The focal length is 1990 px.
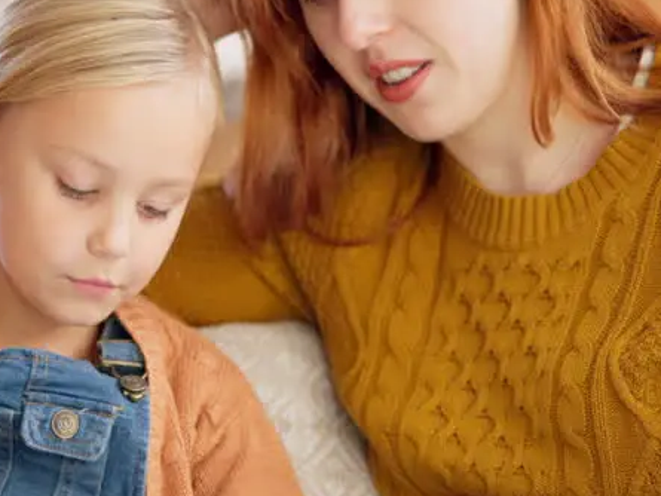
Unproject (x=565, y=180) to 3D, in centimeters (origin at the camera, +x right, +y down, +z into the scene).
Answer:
(19, -6, 165)

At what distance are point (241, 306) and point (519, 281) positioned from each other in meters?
0.27

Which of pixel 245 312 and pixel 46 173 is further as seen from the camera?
pixel 245 312

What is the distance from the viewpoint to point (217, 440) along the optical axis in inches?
61.9

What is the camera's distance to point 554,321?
1592mm

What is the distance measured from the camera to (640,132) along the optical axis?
1.61m

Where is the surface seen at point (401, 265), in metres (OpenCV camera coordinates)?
(0.06, 0.01, 1.71)

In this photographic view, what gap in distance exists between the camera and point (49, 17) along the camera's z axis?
4.78 feet

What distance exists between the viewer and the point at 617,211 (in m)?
1.59

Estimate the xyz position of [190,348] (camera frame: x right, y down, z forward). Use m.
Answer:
(-0.11, 0.08, 1.61)

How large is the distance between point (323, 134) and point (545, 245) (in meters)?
0.24

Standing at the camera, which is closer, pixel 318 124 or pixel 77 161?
pixel 77 161

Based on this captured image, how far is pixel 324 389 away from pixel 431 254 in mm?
153

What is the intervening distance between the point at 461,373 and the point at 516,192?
0.16 meters

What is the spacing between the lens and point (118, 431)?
1.49m

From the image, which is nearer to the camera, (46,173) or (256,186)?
(46,173)

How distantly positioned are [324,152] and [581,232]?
0.84 feet

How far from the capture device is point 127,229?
56.3 inches

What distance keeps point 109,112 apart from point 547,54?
39cm

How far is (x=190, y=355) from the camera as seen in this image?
160 cm

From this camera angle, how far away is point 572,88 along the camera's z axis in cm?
163
